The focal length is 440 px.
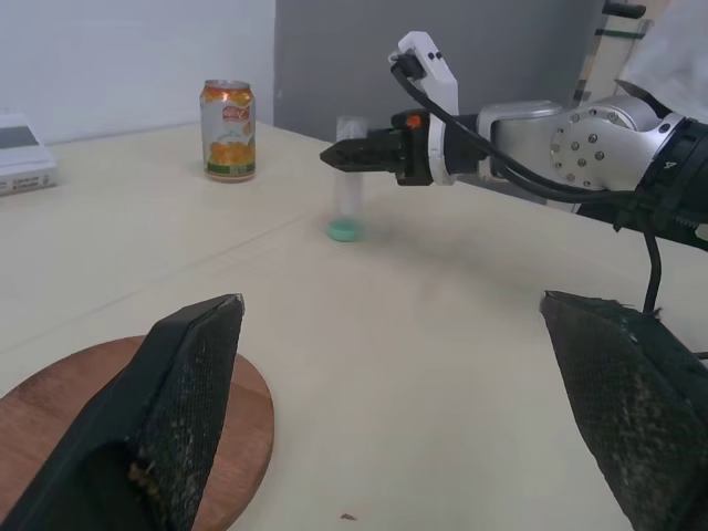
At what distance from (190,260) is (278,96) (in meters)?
0.59

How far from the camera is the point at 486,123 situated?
1.022ft

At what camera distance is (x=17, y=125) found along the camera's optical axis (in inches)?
18.37

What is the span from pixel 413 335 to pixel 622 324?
240mm

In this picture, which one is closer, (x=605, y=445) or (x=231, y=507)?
(x=605, y=445)

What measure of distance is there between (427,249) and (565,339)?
0.34m

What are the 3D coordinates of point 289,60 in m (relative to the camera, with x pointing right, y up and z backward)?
(-0.124, 0.397, -0.822)

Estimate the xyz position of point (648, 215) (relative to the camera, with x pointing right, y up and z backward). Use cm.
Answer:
(18.1, 3.3, -26.5)

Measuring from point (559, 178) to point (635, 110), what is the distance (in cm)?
5.8

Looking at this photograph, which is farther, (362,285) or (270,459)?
(362,285)

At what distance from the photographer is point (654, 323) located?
74mm

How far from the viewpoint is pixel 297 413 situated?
0.795 ft

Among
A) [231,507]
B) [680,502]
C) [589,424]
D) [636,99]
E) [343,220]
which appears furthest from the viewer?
[343,220]

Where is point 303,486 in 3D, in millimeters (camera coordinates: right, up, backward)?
(-24, -104, -207)

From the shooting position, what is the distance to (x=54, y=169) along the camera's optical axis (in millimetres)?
465

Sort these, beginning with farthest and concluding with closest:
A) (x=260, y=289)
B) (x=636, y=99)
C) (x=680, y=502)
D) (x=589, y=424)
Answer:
(x=260, y=289)
(x=636, y=99)
(x=589, y=424)
(x=680, y=502)

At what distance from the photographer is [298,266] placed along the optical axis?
0.38 metres

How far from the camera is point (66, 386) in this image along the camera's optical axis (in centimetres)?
22.9

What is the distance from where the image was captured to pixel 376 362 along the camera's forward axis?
0.927 ft

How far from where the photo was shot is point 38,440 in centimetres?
20.2

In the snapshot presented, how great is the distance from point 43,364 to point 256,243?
0.20m

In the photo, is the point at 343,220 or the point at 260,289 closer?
the point at 260,289

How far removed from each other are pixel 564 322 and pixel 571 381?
12 mm
